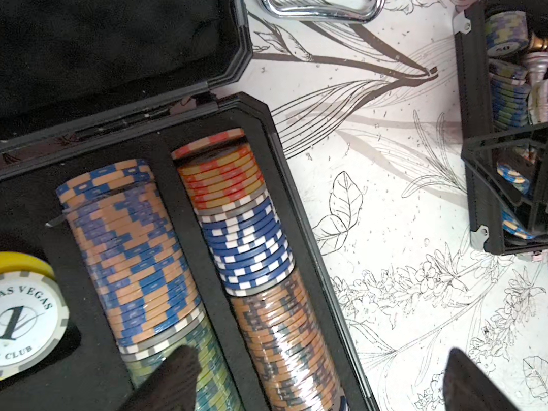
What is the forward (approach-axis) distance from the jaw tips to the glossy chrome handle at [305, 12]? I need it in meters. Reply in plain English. Along where the gripper points, the separation between its tips and the glossy chrome handle at [305, 12] is 0.216 m.
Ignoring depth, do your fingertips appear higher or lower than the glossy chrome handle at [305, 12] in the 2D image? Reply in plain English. In the 2D image, the fingertips appear lower than the glossy chrome handle at [305, 12].
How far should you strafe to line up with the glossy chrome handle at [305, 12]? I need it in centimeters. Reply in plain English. To line the gripper up with the glossy chrome handle at [305, 12], it needs to move 1.3 cm left.
